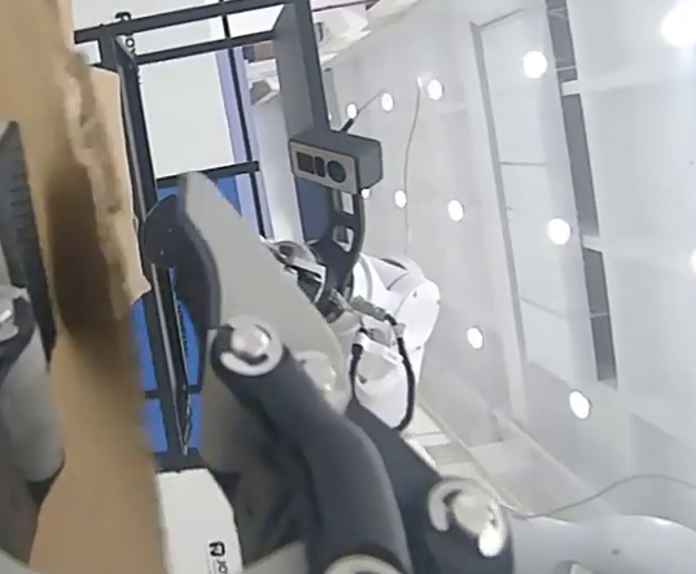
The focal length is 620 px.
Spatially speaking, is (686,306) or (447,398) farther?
(447,398)

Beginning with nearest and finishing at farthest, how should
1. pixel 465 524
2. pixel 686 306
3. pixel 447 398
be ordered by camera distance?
pixel 465 524 → pixel 686 306 → pixel 447 398

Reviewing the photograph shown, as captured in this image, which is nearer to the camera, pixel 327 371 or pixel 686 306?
pixel 327 371

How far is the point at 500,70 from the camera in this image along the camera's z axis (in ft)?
18.997

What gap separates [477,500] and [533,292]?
606.2 centimetres

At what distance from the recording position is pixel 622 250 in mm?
5786

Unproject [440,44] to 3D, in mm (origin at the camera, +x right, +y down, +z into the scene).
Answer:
(892, -2282, 6139)

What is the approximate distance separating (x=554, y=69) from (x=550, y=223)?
1.256 m

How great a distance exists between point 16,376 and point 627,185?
6005 millimetres

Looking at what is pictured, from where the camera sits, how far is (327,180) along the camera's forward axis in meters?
0.487

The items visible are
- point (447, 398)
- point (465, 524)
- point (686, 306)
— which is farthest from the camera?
point (447, 398)

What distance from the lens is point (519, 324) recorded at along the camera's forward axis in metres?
6.060

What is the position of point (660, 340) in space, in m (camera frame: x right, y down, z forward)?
(2.288, 0.364, 5.659)

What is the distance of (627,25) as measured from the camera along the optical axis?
5.297 meters

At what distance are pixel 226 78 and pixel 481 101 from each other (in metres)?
3.485

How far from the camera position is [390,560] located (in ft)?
0.233

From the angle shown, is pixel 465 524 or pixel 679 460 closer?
pixel 465 524

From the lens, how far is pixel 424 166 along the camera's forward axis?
21.607 feet

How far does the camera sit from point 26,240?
0.332 ft

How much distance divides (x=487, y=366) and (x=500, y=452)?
784 mm

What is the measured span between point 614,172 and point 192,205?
6.009 meters

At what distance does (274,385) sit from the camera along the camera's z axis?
0.088 meters

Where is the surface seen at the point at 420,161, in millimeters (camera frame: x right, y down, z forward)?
(718, -1251, 6590)
